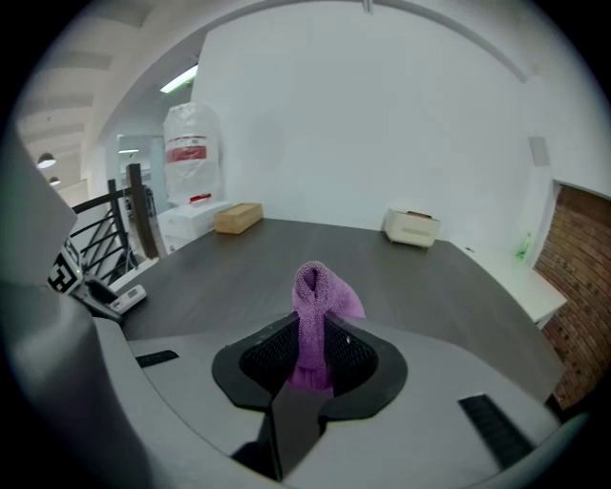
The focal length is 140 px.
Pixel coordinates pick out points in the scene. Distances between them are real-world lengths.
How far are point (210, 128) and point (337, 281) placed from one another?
798mm

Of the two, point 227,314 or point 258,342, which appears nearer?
point 258,342

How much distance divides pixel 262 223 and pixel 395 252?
23.00 inches

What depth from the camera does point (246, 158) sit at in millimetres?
622

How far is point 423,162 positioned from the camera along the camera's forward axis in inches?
19.73

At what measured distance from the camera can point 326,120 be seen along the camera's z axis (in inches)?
20.06

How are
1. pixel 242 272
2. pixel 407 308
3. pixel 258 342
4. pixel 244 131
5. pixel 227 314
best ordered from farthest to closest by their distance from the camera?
1. pixel 244 131
2. pixel 242 272
3. pixel 407 308
4. pixel 227 314
5. pixel 258 342

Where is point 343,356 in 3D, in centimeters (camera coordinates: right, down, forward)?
(1.9, 7.1, 7.4)

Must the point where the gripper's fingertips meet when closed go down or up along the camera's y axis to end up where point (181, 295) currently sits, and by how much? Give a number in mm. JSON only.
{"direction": "down", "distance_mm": 62}

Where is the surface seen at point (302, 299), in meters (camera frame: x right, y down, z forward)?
(-0.007, 0.042, 0.101)

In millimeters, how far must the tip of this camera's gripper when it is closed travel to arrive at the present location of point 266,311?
169

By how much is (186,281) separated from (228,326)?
0.613 ft

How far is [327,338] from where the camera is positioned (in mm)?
91

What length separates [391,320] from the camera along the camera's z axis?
228 mm

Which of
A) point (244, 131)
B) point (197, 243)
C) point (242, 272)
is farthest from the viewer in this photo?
point (244, 131)

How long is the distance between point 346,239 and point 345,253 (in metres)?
0.12

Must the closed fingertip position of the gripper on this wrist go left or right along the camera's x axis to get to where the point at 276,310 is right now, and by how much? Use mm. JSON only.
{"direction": "left", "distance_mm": 58}

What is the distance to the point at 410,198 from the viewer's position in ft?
1.90

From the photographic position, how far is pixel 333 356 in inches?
3.29

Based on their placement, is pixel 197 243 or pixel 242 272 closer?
pixel 242 272

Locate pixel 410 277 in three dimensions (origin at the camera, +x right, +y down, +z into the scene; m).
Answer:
(0.269, 0.098, 0.345)

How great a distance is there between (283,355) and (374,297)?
0.857ft

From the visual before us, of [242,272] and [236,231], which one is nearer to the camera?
[242,272]

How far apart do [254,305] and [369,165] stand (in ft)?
2.16

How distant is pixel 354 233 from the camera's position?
24.25 inches

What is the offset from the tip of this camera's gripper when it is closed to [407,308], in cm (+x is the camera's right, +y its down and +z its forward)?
(20.4, 8.6, 14.4)

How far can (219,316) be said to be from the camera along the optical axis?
0.701 ft
